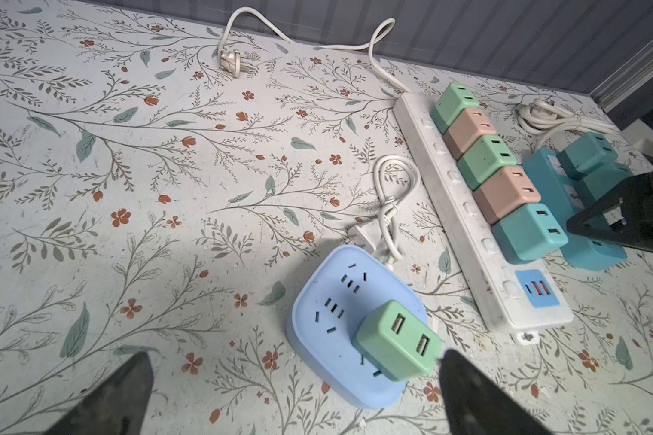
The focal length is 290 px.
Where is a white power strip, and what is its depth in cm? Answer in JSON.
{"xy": [516, 312], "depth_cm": 25.6}
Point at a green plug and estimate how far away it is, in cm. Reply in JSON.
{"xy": [393, 339], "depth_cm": 17.9}
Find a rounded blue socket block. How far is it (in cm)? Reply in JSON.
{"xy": [339, 289], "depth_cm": 23.8}
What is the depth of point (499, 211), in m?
0.294
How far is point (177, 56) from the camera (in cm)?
39.5
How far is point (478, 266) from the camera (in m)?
0.281
